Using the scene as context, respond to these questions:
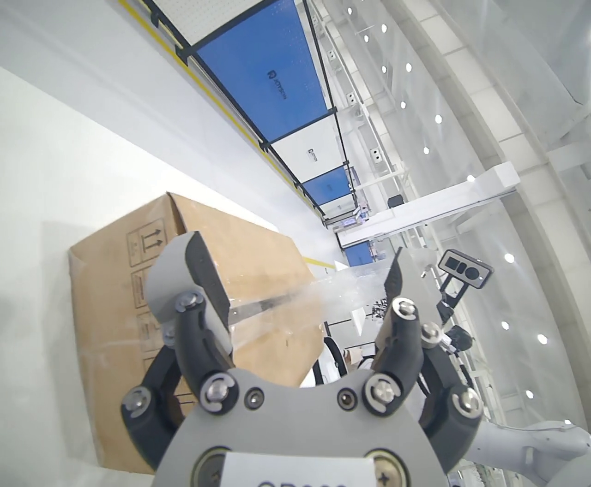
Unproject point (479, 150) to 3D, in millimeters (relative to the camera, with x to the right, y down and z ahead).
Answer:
(3589, -1900, 4238)

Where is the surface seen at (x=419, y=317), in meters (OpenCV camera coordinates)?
(0.047, 0.029, 0.086)

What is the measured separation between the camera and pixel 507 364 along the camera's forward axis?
470.2cm

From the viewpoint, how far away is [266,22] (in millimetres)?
1761

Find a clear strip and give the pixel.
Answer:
(323, 290)

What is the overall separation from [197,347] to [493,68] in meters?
5.896

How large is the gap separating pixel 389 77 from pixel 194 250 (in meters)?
7.396

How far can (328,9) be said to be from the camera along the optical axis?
5141 millimetres

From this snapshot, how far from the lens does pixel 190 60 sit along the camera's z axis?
6.415 feet

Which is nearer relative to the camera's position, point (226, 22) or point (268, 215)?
point (226, 22)

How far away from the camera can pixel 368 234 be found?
6.192 m

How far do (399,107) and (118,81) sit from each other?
6506 millimetres

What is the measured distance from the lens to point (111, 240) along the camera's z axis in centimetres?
21.0

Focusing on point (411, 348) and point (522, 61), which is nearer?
point (411, 348)

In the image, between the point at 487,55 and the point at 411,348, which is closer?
the point at 411,348

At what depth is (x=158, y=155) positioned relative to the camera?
126.7 cm

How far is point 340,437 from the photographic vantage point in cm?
5.0

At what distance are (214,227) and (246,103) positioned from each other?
280.4 centimetres
